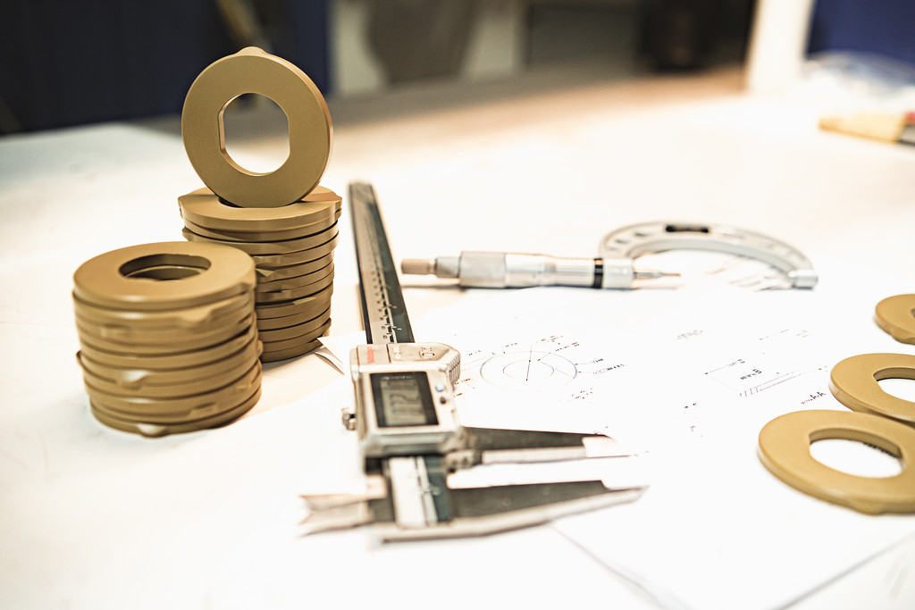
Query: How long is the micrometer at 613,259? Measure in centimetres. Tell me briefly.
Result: It's about 18 cm long.
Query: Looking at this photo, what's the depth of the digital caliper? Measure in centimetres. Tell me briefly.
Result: I'd say 38 cm.
